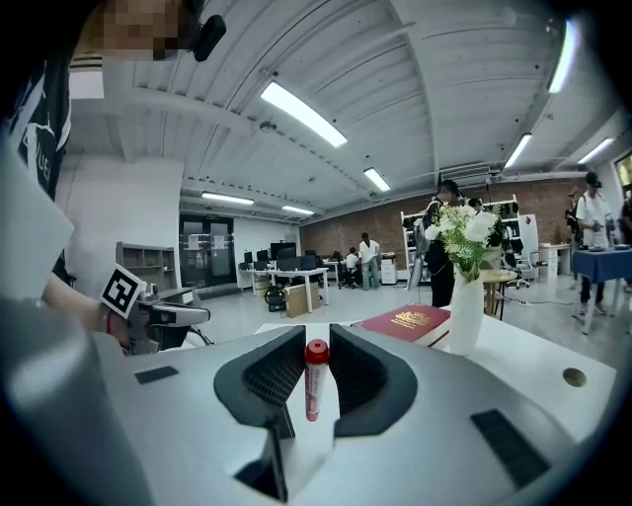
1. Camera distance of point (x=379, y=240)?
4.48m.
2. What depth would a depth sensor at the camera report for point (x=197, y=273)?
3.90m.
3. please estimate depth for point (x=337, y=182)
3.63m.
